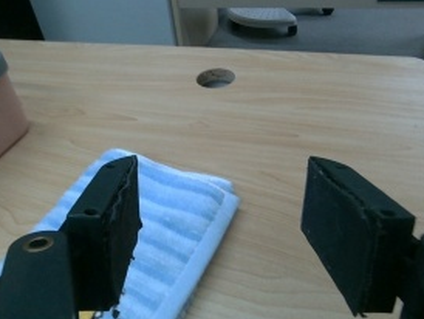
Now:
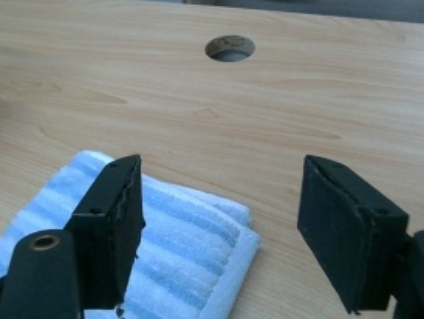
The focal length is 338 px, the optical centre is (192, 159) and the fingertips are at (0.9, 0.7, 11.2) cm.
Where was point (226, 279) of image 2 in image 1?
[217, 222]
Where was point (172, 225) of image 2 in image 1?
[177, 192]
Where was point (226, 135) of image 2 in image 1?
[214, 138]
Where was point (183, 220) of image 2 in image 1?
[185, 189]
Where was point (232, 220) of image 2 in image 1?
[219, 188]
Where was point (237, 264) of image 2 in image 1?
[224, 214]
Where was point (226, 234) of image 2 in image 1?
[215, 196]
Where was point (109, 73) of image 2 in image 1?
[121, 100]
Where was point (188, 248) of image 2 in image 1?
[188, 206]
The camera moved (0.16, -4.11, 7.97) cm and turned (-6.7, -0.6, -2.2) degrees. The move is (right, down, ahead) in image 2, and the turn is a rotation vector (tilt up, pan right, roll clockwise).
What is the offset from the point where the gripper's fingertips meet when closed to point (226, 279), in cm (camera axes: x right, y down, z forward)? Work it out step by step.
Match in image 1: (217, 222)
Lens distortion: small
Corrected for the turn = (217, 222) rotated by (6.7, 0.6, 2.2) degrees = (219, 183)
Parallax in y = 183 - 279 = -96 px
Pixels from centre = 183 - 159 = 24 px
Depth = (focal length * move down - pixels from centre * move ahead) / parallax = (338 * (-4.11) - 24 * 7.97) / (-96) = (-1389.18 - 191.28) / (-96) = -1580.46 / (-96) = 16.5 cm
Right of the camera = (x - centre x) * depth / focal length = (226 - 192) * 16.5 / 338 = 1.7 cm
Down from the camera = (y - centre y) * depth / focal length = (279 - 159) * 16.5 / 338 = 5.9 cm
From the fingertips = (right, down, depth) - fingertips = (1.7, 5.9, 16.5) - (0.9, 0.7, 11.2) = (0.8, 5.2, 5.3) cm
Between the fingers? no
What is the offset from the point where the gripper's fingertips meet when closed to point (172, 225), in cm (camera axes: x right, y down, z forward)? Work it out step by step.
Match in image 1: (177, 192)
Lens distortion: small
Corrected for the turn = (177, 192) rotated by (6.7, 0.6, 2.2) degrees = (180, 152)
Parallax in y = 152 - 225 = -73 px
Pixels from centre = 152 - 159 = -7 px
Depth = (focal length * move down - pixels from centre * move ahead) / parallax = (338 * (-4.11) - (-7) * 7.97) / (-73) = (-1389.18 - (-55.79)) / (-73) = -1333.39 / (-73) = 18.3 cm
Right of the camera = (x - centre x) * depth / focal length = (172 - 192) * 18.3 / 338 = -1.1 cm
Down from the camera = (y - centre y) * depth / focal length = (225 - 159) * 18.3 / 338 = 3.6 cm
From the fingertips = (right, down, depth) - fingertips = (-1.1, 3.6, 18.3) - (0.9, 0.7, 11.2) = (-2.0, 2.9, 7.1) cm
Between the fingers? no
